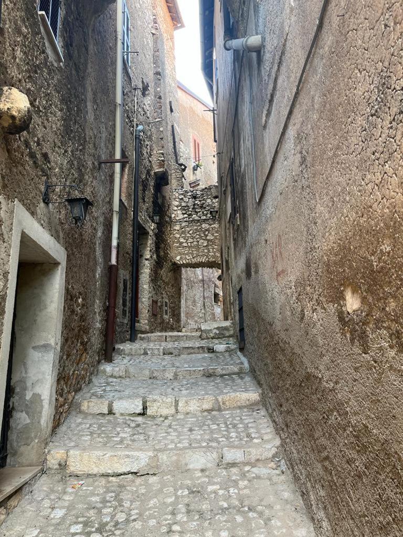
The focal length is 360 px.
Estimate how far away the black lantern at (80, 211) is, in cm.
364.8
